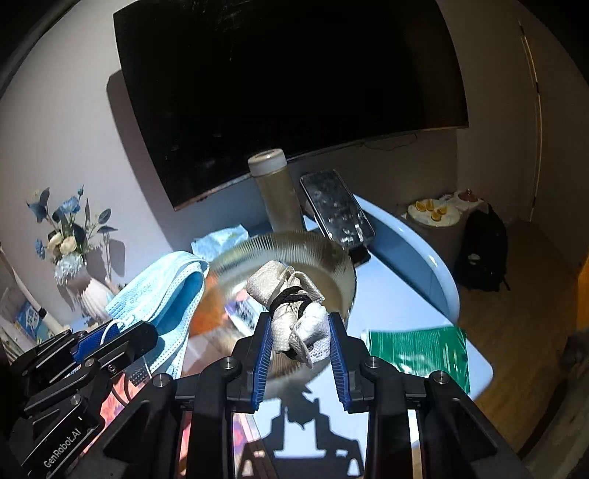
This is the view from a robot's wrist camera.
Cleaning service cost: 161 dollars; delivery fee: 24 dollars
Depth to the white rolled cloth at (291,295), please. Answer: That's 115 mm.
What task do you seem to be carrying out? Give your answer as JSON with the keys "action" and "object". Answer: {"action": "pick up or place", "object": "whitish cloth bundle"}
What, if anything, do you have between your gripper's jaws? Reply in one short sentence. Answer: I have a whitish bundle of cloth with a dark band around it.
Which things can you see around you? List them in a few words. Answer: TV, flowers, bowl, bottle, face mask, green packet, backpack
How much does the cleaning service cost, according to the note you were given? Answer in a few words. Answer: 161 dollars
camera-to-smartphone at (337,208) minus camera-to-green packet at (420,350)? Answer: Roughly 149 mm.
